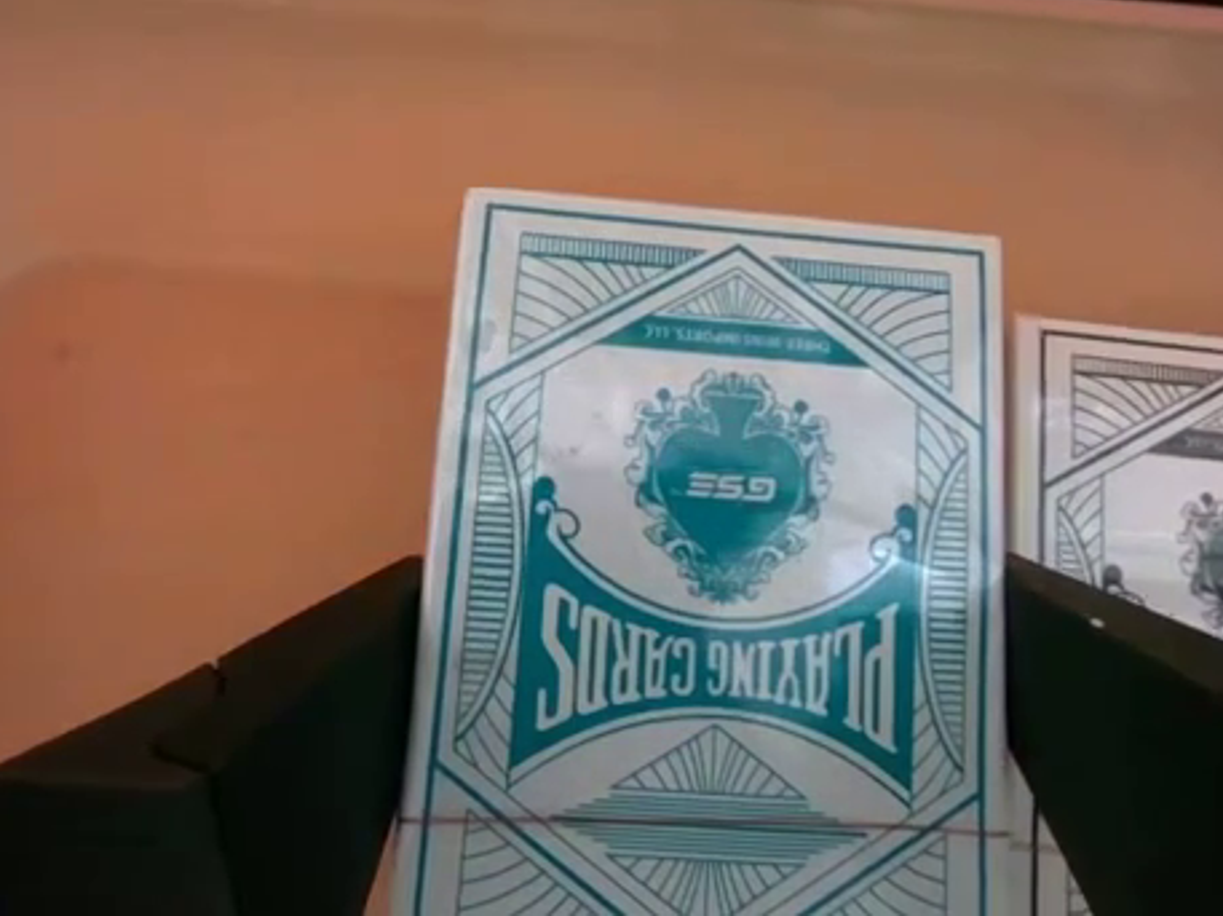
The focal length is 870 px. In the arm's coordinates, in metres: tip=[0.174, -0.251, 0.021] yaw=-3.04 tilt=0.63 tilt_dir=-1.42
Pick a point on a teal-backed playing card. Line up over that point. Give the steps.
Teal-backed playing card: at (734, 555)
Going straight down, the gripper lands at: (700, 588)
Error right in the picture ≈ 0.002 m
Error up in the picture ≈ 0.002 m
Picture right, in the arm's axes = (cos(yaw), sin(yaw)) = (cos(-3.04), sin(-3.04)) = (-0.995, -0.101)
Picture up, in the arm's axes = (-sin(yaw), cos(yaw)) = (0.101, -0.995)
Move = error right × picture right + error up × picture up = 0.002 × (-0.995, -0.101) + 0.002 × (0.101, -0.995) = (-0.002, -0.002) m
Target = tip + move = (0.174, -0.251) + (-0.002, -0.002) = (0.172, -0.253) m
Length of the move = √((-0.002)² + (-0.002)²) = 0.003 m
Lined up already (within 0.02 m)? 0.003 < 0.02, so yes
